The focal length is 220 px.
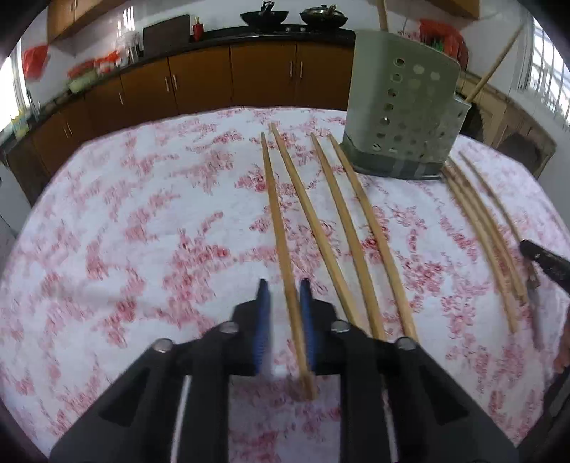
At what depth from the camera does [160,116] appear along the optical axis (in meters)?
1.14

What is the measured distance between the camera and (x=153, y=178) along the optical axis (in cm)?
20.2

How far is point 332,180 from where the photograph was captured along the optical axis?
7.61 inches

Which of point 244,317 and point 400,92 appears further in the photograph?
point 400,92

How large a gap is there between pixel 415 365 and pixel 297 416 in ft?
0.23

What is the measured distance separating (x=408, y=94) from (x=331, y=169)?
0.11 metres

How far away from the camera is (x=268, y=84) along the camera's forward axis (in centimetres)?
109.8

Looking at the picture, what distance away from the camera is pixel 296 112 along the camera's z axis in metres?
0.31

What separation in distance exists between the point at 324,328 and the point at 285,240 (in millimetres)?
82

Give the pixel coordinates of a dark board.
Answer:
[167,34]

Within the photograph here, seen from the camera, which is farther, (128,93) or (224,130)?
(128,93)

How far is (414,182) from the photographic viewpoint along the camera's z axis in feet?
0.68

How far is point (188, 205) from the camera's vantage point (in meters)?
0.18

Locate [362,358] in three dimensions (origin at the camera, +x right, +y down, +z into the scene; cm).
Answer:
(2.7, 4.3, 6.3)

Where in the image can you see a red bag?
[33, 62]

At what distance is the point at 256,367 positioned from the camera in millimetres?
66

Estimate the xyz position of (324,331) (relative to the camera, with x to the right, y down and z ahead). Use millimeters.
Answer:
(16, 40, 80)

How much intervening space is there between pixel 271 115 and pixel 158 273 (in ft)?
0.89

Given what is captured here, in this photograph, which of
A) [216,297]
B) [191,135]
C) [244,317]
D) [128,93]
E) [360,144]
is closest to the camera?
[244,317]

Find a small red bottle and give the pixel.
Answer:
(198, 28)
